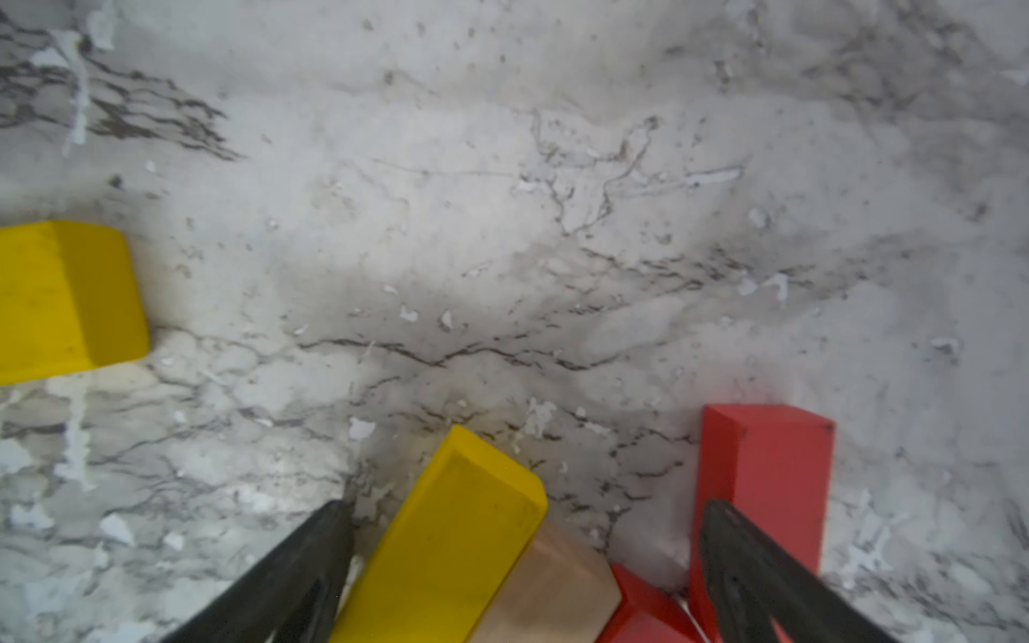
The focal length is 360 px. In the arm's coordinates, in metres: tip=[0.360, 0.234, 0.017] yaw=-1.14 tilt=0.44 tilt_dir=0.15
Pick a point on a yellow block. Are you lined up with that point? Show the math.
Yellow block: at (462, 528)
Going straight down, the gripper lands at: (519, 524)
Error right in the picture ≈ -0.014 m
Error up in the picture ≈ 0.004 m
Picture right, in the arm's axes = (cos(yaw), sin(yaw)) = (cos(-1.14), sin(-1.14)) = (0.418, -0.909)
Picture up, in the arm's axes = (-sin(yaw), cos(yaw)) = (0.909, 0.418)
Move = error right × picture right + error up × picture up = -0.014 × (0.418, -0.909) + 0.004 × (0.909, 0.418) = (-0.002, 0.014) m
New position = tip + move = (0.360, 0.234) + (-0.002, 0.014) = (0.358, 0.248) m
Distance to move = √((-0.002)² + 0.014²) = 0.014 m
Lined up (within 0.02 m)? 0.014 < 0.02, so yes
